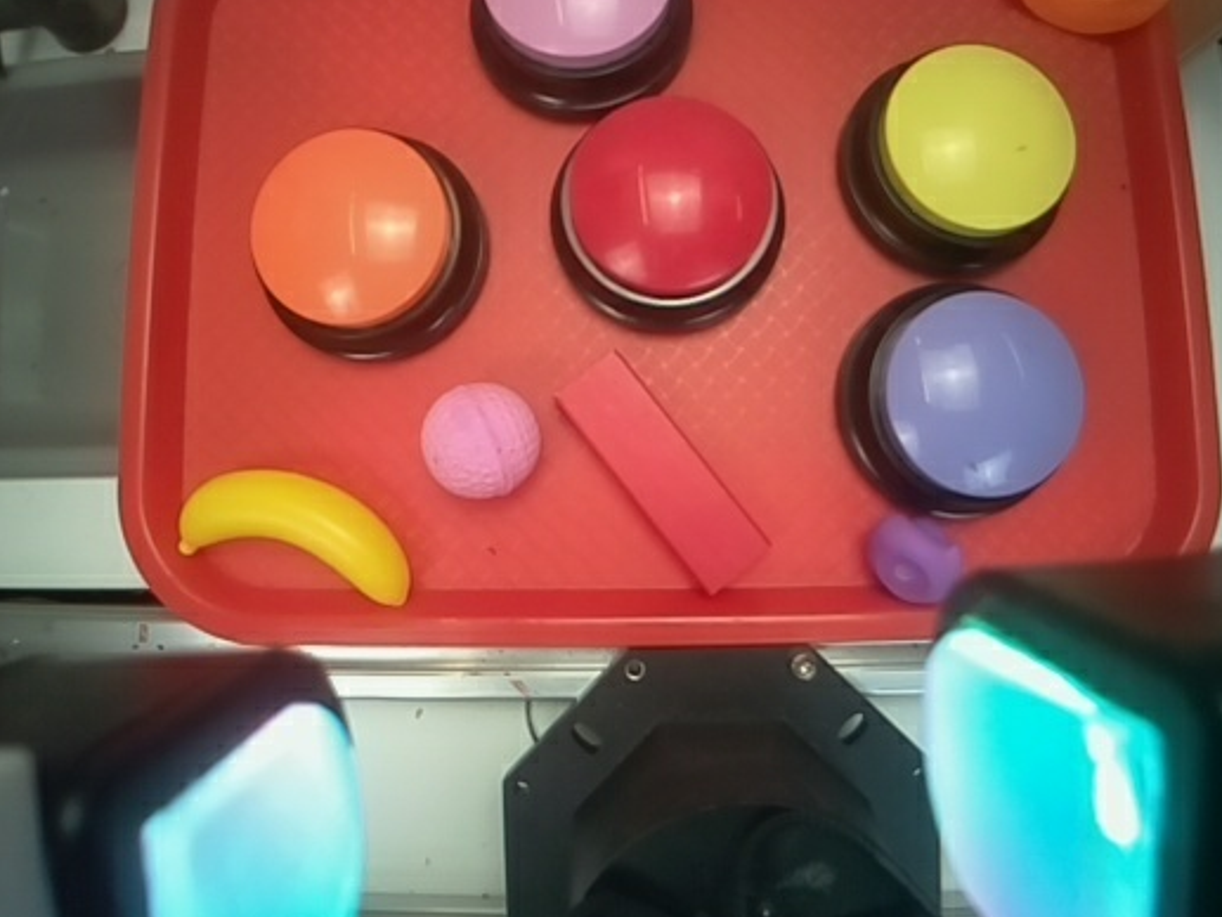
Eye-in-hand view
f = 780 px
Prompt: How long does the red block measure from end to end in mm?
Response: 93

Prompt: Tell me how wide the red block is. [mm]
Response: 29

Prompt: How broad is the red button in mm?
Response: 80

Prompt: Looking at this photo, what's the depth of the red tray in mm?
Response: 305

